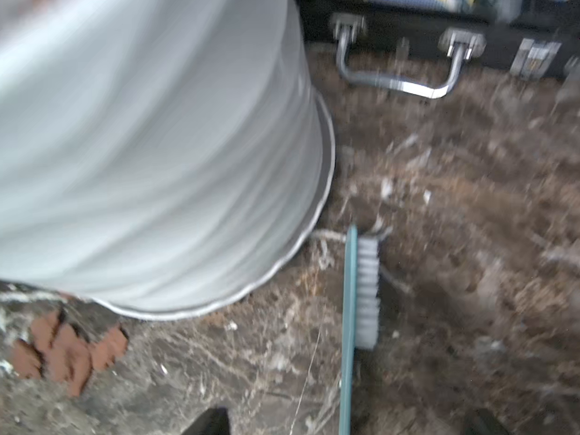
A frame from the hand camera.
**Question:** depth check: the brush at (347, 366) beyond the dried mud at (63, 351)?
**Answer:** no

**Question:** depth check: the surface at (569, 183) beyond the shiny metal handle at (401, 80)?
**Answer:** no

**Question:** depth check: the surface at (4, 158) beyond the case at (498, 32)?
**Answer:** no

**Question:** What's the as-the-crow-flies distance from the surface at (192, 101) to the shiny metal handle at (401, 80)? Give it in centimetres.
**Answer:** 20.9 cm or so.

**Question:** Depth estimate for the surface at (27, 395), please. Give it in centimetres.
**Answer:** 23.8 cm or so.

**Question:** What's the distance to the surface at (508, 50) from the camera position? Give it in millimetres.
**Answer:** Depth: 223 mm.

